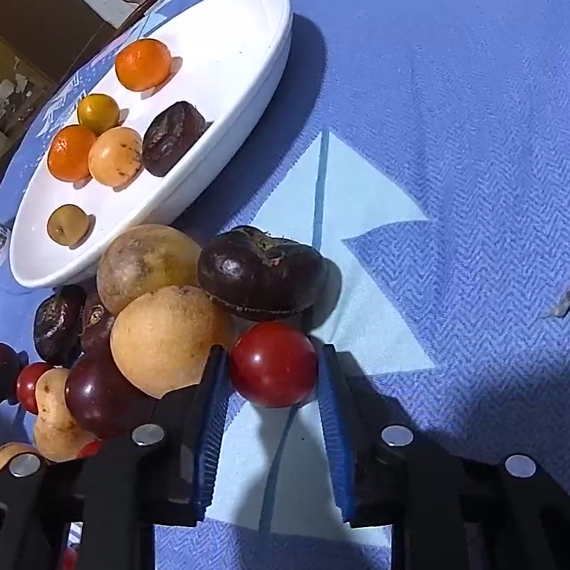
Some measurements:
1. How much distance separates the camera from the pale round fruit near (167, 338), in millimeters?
122 mm, roughly.
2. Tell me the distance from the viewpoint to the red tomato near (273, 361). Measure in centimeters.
It's about 11 cm away.
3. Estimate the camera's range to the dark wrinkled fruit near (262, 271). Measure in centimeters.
The depth is 12 cm.
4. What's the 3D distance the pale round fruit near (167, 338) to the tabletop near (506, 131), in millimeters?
The distance is about 138 mm.
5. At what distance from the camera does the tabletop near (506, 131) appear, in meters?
It's about 0.13 m away.
